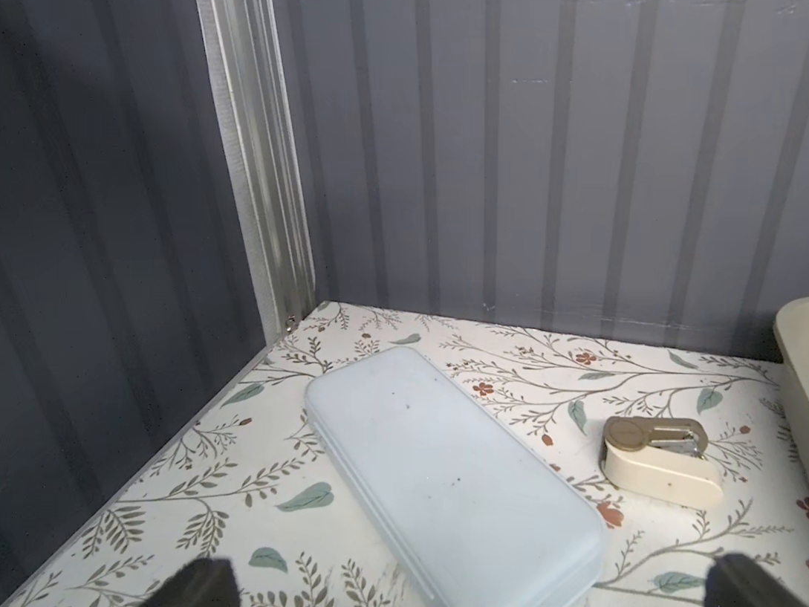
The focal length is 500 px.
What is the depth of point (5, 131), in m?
0.280
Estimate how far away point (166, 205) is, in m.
0.390
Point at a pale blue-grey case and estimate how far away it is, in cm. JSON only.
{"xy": [446, 493], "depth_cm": 26.0}
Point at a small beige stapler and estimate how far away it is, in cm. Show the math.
Location: (660, 462)
Edge pixels: (600, 456), (715, 465)
Span in the image = √((715 - 600)² + (465 - 456)²) = 115 px
Physical span ≈ 6.3 cm
Distance from the camera = focal length × physical span / span in the image = 500 × 6.3 / 115 = 27.4 cm
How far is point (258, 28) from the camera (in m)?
0.427
